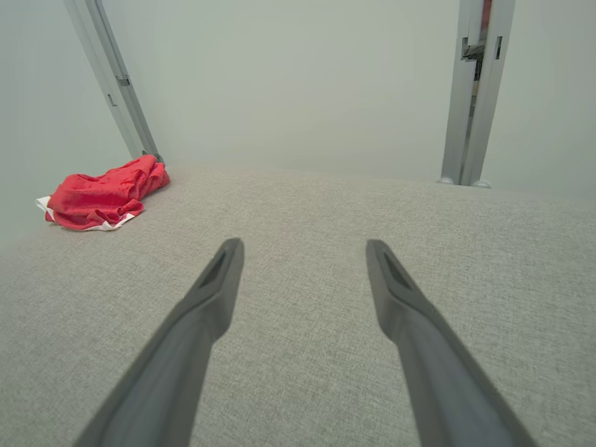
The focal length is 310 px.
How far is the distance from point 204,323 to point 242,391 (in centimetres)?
13.7

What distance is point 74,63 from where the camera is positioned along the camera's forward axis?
2.606 ft

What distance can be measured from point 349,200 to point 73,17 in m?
0.930

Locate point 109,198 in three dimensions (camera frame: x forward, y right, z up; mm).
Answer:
(401, -251, 33)

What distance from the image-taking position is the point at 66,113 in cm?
80.3

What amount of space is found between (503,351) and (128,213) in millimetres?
422

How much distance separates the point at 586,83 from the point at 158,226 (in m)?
0.671

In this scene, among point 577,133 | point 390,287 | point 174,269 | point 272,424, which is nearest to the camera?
point 390,287

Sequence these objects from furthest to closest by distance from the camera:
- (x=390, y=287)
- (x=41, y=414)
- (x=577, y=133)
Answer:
1. (x=577, y=133)
2. (x=41, y=414)
3. (x=390, y=287)

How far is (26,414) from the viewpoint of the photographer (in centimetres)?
20.3

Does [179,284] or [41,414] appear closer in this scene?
[41,414]

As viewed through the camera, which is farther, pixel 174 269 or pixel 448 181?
pixel 448 181

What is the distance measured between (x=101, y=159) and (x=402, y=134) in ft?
2.797

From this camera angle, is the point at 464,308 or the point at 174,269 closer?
the point at 464,308

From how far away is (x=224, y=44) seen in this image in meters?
0.743

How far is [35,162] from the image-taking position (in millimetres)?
768

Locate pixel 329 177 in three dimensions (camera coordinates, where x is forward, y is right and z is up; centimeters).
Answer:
(44.1, 4.6, 6.6)

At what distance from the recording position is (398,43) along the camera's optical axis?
0.569 m

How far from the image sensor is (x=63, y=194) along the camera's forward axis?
387 mm

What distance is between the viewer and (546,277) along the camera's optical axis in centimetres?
22.6

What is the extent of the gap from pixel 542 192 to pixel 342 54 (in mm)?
473

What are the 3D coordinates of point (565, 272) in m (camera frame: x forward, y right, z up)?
(0.228, 0.200, -0.036)

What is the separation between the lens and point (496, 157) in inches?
23.26
